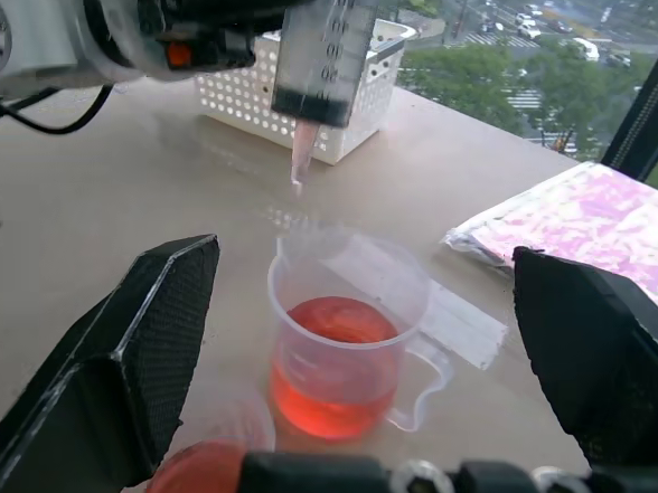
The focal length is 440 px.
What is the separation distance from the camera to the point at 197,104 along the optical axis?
0.598 m

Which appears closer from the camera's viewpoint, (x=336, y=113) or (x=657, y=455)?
(x=657, y=455)

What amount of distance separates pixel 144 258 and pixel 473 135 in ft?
2.017

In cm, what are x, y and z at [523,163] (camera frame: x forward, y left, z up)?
(57.2, -25.4, 10.8)

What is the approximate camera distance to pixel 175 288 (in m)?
0.076

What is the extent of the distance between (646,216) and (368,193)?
31.1 cm

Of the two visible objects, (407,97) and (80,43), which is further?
(407,97)

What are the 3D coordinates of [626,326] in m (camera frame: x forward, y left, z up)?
(0.067, -0.045, -0.012)

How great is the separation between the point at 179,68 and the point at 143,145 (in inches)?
13.08

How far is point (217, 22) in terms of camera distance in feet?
0.603

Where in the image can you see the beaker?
[347, 344]

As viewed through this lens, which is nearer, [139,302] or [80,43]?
[139,302]

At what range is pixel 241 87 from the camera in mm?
513

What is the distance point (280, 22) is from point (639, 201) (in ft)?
1.653

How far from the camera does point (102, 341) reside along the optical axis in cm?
6.0

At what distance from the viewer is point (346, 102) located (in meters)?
0.209

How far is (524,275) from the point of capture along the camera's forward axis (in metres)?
0.096

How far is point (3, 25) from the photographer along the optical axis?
0.671ft
